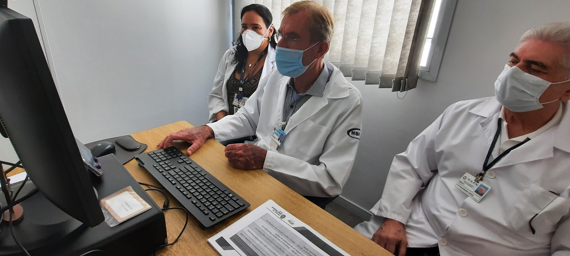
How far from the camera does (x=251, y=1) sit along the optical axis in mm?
2297

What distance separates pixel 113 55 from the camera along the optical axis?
2.03 metres

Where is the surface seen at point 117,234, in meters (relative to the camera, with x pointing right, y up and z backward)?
(-0.38, -0.24, -0.64)

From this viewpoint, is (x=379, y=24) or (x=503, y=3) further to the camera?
(x=379, y=24)

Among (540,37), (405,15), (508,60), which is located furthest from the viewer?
(405,15)

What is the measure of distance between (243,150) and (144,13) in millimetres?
1632

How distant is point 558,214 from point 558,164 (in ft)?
0.55

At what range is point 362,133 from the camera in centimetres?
194

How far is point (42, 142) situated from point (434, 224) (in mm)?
1270

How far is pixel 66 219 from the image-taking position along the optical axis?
2.14 feet

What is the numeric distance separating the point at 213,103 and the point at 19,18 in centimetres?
181

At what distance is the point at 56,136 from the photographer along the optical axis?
413 millimetres

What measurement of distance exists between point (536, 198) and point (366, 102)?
1.05 metres

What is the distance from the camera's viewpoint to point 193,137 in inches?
49.4

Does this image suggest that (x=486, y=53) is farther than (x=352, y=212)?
No

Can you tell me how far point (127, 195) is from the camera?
762 millimetres

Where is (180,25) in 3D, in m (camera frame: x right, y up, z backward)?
(-0.88, 0.87, -2.30)

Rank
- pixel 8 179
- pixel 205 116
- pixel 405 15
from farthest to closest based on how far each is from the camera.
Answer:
pixel 205 116 → pixel 405 15 → pixel 8 179

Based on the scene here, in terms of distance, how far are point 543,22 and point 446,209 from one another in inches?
35.8

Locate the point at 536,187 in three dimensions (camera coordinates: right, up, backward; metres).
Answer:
(0.87, -0.20, -0.93)

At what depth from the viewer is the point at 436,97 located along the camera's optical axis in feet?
5.00

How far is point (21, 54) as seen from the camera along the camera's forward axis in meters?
0.36

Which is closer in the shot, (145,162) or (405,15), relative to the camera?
(145,162)
